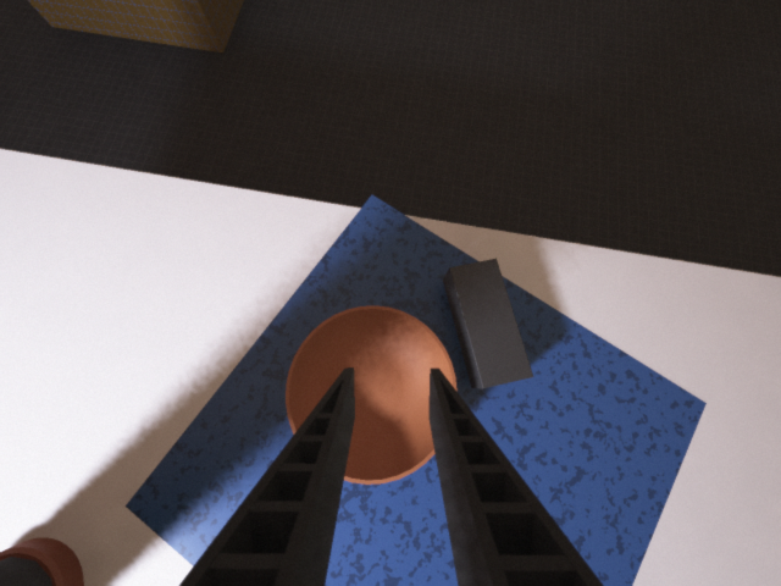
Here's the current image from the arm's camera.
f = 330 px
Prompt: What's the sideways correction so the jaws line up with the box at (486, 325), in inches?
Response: It's 3.4 in to the right.

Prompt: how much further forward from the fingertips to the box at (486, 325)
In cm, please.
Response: 19.9 cm forward.

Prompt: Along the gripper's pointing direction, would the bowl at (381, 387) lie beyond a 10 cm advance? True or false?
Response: True

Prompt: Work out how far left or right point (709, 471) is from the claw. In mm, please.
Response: 299 mm to the right, roughly.

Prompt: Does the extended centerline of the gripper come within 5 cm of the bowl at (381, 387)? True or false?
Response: False

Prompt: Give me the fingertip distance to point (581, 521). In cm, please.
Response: Close to 31.6 cm.

